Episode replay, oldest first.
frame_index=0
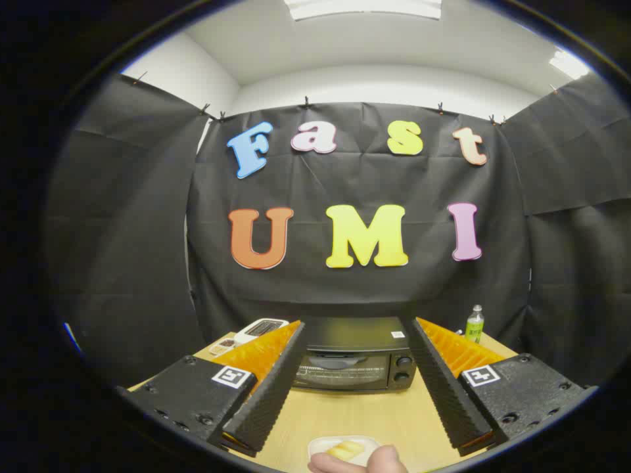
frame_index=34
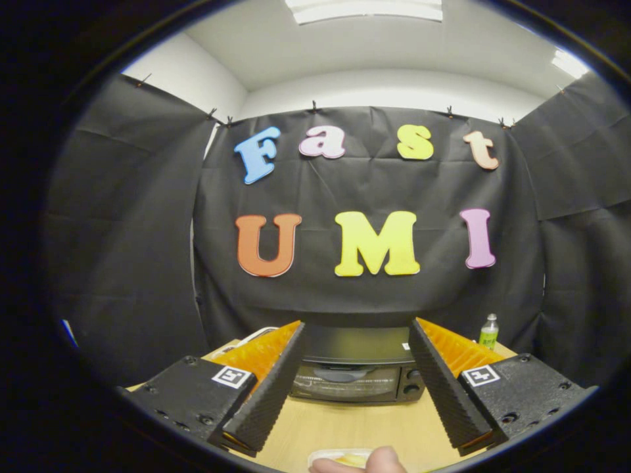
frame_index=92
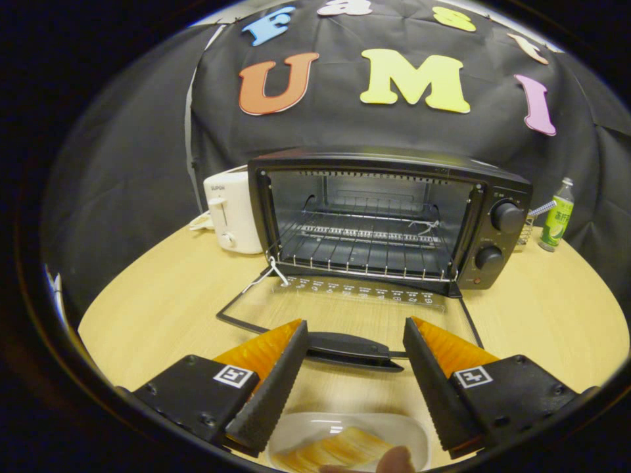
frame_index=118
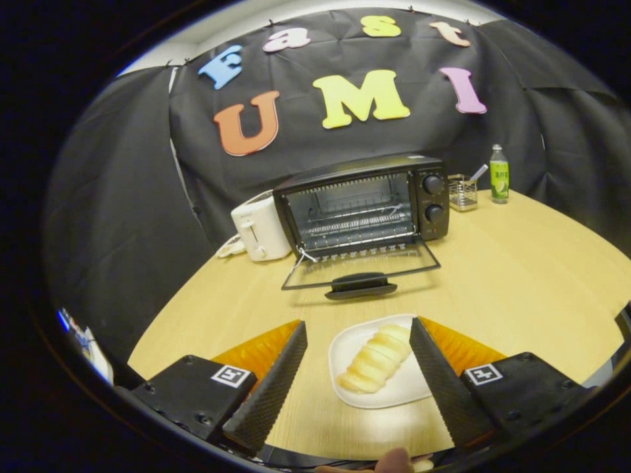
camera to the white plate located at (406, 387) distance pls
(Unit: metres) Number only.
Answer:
0.147
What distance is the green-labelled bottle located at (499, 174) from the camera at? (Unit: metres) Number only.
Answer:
0.410
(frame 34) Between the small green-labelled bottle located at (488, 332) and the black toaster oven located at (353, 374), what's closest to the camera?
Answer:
black toaster oven
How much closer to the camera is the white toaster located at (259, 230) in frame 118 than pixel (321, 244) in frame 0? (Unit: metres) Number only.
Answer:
0.386
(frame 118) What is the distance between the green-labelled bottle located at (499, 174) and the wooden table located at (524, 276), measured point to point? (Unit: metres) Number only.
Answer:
0.395
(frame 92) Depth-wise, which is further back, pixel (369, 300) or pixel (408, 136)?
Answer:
pixel (408, 136)
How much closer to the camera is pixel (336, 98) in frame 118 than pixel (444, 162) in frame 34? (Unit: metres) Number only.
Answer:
0.174
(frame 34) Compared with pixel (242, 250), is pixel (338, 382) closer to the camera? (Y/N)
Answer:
Y
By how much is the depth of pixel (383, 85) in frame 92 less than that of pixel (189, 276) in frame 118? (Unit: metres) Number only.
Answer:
0.363
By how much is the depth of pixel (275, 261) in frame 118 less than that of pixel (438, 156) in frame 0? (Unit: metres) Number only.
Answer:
0.332
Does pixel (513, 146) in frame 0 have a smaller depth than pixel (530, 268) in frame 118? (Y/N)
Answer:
N
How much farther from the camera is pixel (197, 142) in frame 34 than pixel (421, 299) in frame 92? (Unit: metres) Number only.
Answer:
0.663
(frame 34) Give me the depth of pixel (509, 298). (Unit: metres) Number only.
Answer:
0.609
